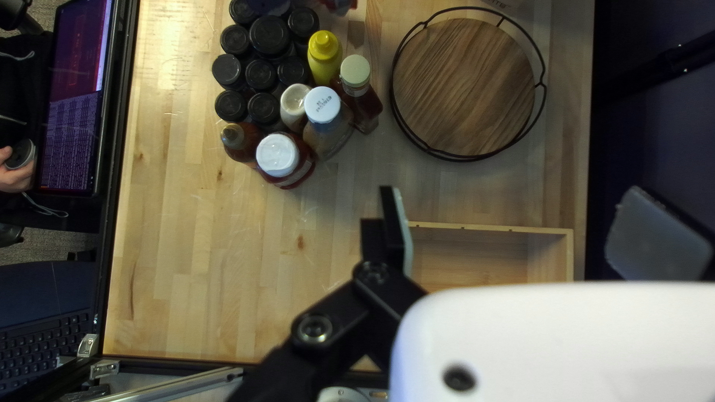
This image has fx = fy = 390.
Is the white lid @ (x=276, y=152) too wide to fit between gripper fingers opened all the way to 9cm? No
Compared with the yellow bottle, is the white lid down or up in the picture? down
